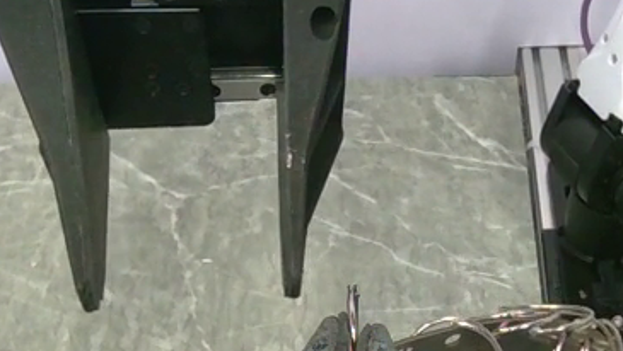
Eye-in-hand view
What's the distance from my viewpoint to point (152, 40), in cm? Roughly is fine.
Approximately 25 centimetres.

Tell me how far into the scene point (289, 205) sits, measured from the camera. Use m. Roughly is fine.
0.22 metres or so.

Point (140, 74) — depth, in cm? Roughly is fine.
It's 26 centimetres away.

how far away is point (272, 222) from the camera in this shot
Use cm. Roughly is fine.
Estimated at 66 centimetres.

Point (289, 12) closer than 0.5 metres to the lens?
Yes

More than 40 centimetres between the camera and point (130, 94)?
No

